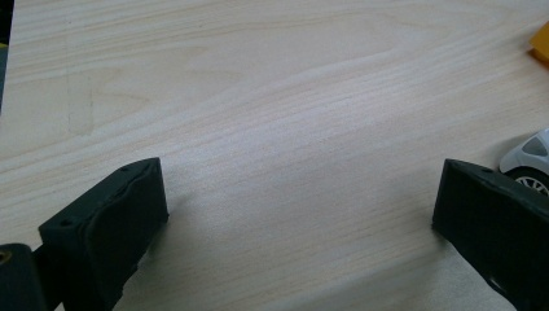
Prompt: What is the depth value of the point at 235,207? (in centimeters)
Response: 9.9

Prompt: between the point at 281,209 and the point at 146,226 which is further from camera
Response: point at 281,209

Prompt: Find the distance between the point at 235,207 and the point at 146,226. (in centimeters)
Response: 3.1

